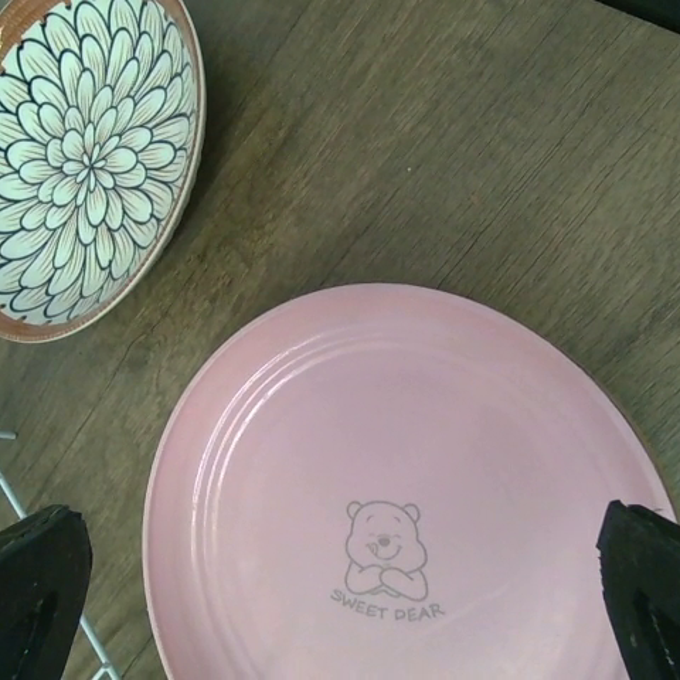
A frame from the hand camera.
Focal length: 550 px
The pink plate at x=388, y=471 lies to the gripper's right.
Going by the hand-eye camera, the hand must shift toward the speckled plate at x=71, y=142 up.
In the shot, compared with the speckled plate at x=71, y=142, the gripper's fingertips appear lower.
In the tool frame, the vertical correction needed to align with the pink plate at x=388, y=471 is 2.6 in down.
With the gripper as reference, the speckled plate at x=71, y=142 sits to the left.
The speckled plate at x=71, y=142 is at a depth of 12.8 in.
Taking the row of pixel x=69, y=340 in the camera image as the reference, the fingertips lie below it.
